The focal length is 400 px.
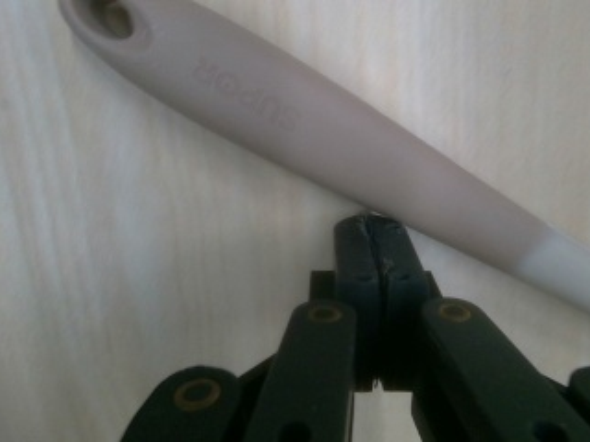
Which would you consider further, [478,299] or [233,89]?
[478,299]

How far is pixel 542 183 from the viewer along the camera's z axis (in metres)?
0.108

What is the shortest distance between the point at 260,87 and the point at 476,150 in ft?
0.197

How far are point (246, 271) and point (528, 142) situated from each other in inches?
3.39

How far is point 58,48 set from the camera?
10.1 centimetres

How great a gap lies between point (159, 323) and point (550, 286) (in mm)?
110

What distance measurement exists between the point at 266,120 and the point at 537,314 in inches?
3.87

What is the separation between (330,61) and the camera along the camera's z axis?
0.101 metres

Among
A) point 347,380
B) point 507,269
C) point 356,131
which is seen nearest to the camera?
point 347,380

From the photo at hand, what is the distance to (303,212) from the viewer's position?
11.0cm

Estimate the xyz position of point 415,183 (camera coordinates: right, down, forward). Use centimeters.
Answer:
(2.5, -0.8, 8.2)

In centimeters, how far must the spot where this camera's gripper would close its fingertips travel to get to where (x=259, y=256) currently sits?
2.8

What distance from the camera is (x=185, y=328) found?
0.384ft

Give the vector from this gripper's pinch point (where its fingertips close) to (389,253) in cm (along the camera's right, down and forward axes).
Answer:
(0.0, 0.0, -3.2)

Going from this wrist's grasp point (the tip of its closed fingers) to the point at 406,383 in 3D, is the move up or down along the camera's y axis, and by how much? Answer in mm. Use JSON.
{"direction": "down", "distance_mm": 25}

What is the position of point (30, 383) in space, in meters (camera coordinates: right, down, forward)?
(-0.075, 0.047, 0.121)

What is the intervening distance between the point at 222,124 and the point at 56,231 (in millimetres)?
55

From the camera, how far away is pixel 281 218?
0.110 m

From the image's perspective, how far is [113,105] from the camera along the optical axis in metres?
0.104

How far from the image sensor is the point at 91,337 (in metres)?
0.118

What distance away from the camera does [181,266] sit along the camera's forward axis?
11.3 cm

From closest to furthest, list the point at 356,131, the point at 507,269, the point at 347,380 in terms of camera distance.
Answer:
the point at 347,380 → the point at 356,131 → the point at 507,269

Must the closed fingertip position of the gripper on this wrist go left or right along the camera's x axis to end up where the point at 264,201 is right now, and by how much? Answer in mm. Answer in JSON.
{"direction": "left", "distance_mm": 26}

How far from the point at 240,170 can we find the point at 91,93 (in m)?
0.041

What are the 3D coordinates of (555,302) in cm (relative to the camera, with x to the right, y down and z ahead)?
(8.0, 2.5, 11.5)

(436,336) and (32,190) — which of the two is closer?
(436,336)
